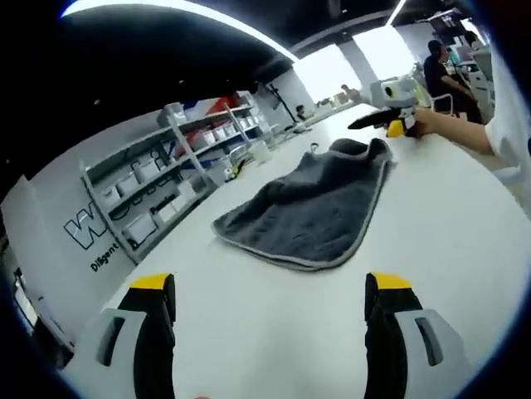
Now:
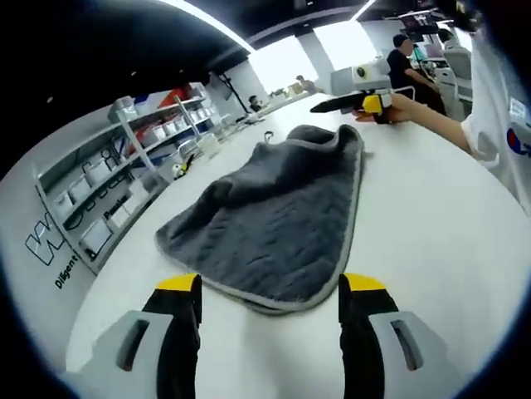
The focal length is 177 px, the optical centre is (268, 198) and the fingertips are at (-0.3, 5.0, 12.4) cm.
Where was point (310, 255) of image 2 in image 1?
[336, 233]
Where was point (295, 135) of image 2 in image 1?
[335, 147]
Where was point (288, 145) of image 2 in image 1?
[329, 155]
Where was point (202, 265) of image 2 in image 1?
[255, 242]
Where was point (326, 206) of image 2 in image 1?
[353, 202]
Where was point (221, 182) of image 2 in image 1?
[274, 183]
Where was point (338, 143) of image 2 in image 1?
[368, 154]
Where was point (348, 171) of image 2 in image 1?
[373, 178]
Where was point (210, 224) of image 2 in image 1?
[263, 215]
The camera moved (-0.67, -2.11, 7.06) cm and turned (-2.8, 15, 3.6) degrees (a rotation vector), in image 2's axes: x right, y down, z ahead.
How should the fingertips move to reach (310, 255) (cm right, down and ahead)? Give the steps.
In image 1: (336, 233)
Lens distortion: small
Corrected for the turn = (336, 233) rotated by (2.8, -15, -3.6) degrees = (288, 220)
Shift in y = 220 − 255 = -35 px
Pixels from centre = 220 − 198 = 22 px
Depth = (focal length × move down − pixels from centre × move ahead) ÷ shift = (177 × (-2.11) − 22 × 7.06) ÷ (-35) = (-373.47 − 155.32) ÷ (-35) = -528.79 ÷ (-35) = 15.1 cm
Right of the camera ≈ 3.7 cm
Down from the camera ≈ 5.1 cm
From the fingertips = (right, down, depth) − fingertips = (3.7, 5.1, 15.1) − (-0.3, 5.0, 12.4) = (4.0, 0.1, 2.7) cm
Between the fingers? no
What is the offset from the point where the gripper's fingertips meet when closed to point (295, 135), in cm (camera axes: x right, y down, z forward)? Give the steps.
In image 1: (335, 147)
Lens distortion: too large to triangulate
Depth ≈ 31.0 cm
Right of the camera ≈ 5.0 cm
Down from the camera ≈ -11.6 cm
From the fingertips = (right, down, depth) − fingertips = (5.0, -11.6, 31.0) − (-0.3, 5.0, 12.4) = (5.3, -16.6, 18.6) cm
Between the fingers? no
